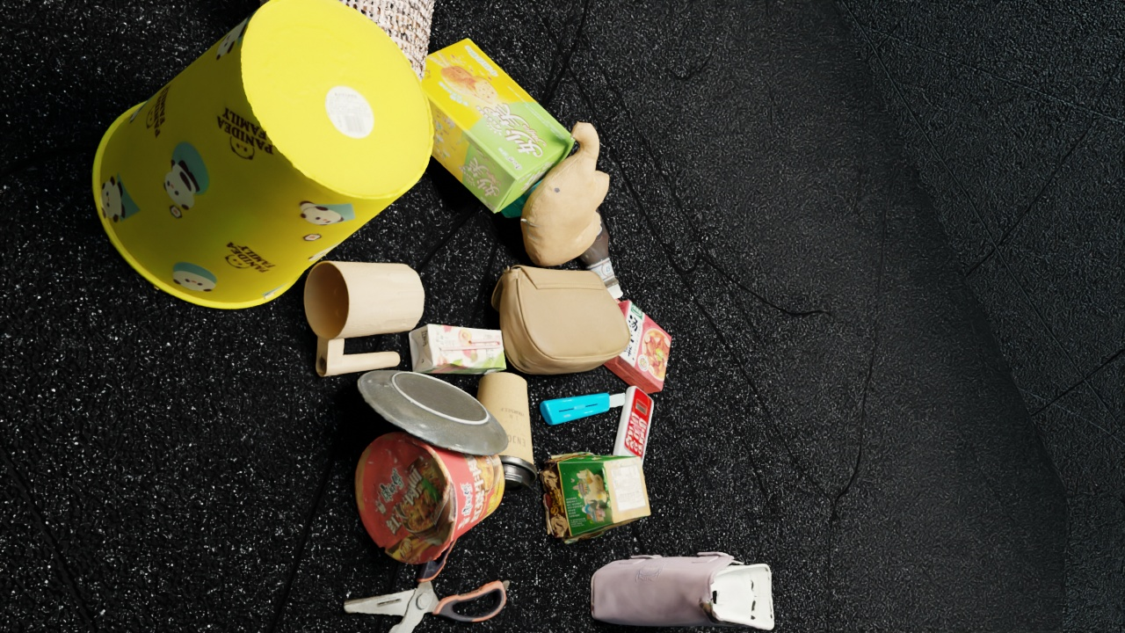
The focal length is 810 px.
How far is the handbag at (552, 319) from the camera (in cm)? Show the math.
Opposite edges: (499, 325), (627, 325)
Actual size across the view ≈ 17.5 cm
Apparent size = 627 − 499 = 128 px
Distance = focal length × actual size / apparent size = 810 × 17.5 / 128 = 110.7 cm
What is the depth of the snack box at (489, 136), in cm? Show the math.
Opposite edges: (425, 59), (546, 173)
Actual size across the view ≈ 21.8 cm
Apparent size = √((546 − 425)² + (173 − 59)²) = 166 px
Distance = focal length × actual size / apparent size = 810 × 21.8 / 166 = 106.4 cm
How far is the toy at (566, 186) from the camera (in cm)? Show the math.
Opposite edges: (599, 140), (526, 253)
Actual size across the view ≈ 18.3 cm
Apparent size = √((599 − 526)² + (253 − 140)²) = 135 px
Distance = focal length × actual size / apparent size = 810 × 18.3 / 135 = 109.8 cm
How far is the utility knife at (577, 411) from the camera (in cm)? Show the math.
Opposite edges: (540, 413), (624, 401)
Actual size across the view ≈ 12.2 cm
Apparent size = √((624 − 540)² + (413 − 401)²) = 85 px
Distance = focal length × actual size / apparent size = 810 × 12.2 / 85 = 116.3 cm
